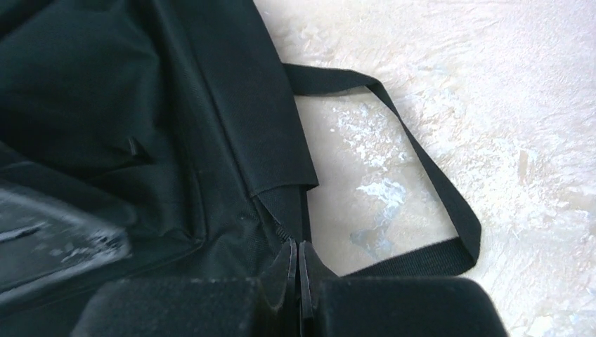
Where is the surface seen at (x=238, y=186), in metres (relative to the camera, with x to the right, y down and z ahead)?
(-0.041, 0.009, 0.192)

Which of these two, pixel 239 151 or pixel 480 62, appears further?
pixel 480 62

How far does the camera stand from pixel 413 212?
8.60 inches

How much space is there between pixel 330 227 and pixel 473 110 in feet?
0.44

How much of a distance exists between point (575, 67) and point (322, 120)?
17.3cm

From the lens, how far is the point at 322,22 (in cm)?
25.3

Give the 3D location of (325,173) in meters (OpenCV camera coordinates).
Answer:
(0.018, 0.001, 0.241)

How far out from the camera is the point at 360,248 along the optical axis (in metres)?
0.23

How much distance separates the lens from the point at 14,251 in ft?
0.40

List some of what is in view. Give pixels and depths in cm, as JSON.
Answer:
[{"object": "black webbing strap", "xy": [447, 192], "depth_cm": 20.6}]

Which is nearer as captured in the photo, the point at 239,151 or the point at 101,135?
the point at 239,151

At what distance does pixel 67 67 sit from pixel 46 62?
1.1 cm

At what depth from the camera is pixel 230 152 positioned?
0.634 feet

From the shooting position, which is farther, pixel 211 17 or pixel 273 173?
pixel 211 17

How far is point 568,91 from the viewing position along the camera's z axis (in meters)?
0.20

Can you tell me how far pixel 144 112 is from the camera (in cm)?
21.3

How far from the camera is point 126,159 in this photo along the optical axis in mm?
212

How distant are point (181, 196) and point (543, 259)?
24.2 cm
